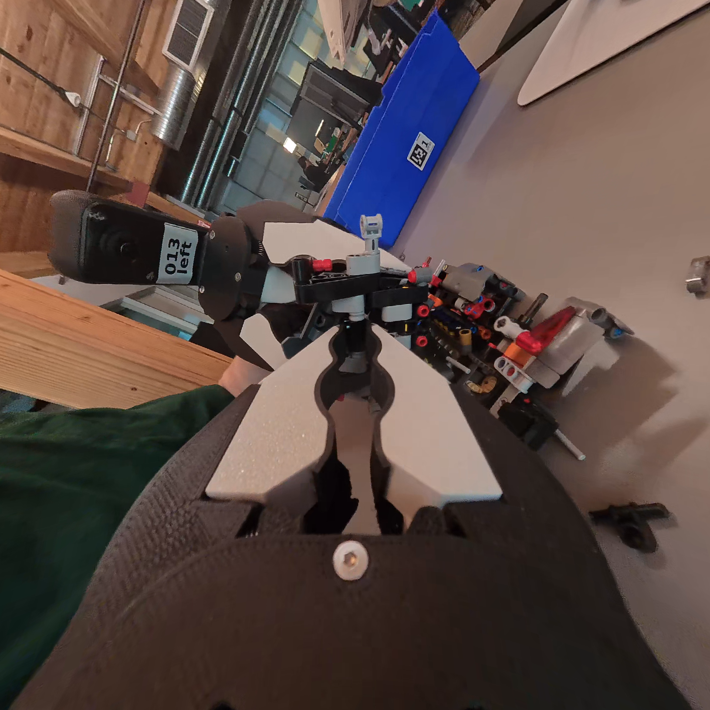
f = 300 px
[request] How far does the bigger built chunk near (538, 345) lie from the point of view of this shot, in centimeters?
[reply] 11.9 cm
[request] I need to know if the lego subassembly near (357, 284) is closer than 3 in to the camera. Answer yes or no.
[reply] No
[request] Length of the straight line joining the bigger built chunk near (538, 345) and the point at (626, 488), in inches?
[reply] 2.6 in
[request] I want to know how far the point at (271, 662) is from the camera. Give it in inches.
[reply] 1.5 in
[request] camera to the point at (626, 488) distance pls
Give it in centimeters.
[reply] 11.9 cm
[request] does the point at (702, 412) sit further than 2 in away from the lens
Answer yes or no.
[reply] Yes
